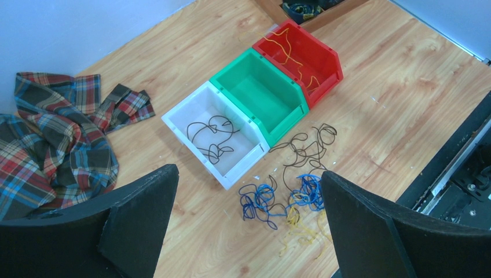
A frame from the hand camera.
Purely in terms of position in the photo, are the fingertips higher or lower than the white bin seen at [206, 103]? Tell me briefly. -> In the photo, the fingertips appear lower than the white bin seen at [206, 103].
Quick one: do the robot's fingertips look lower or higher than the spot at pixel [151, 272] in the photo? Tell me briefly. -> In the photo, the robot's fingertips appear higher than the spot at pixel [151, 272].
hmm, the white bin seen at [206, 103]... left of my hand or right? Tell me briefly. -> Compared with the jaws, the white bin seen at [206, 103] is off to the left.
